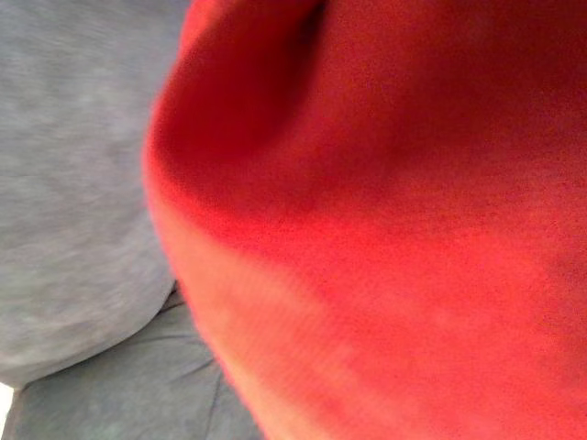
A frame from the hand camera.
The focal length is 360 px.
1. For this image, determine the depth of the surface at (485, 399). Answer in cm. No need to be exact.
6
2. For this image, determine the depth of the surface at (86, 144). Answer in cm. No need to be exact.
25
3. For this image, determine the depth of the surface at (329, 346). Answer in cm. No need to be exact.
7
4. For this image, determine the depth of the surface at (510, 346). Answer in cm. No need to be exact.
6
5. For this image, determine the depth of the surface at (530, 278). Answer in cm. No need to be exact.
7
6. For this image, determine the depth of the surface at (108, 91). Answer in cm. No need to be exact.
23
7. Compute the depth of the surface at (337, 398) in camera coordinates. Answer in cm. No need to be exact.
7
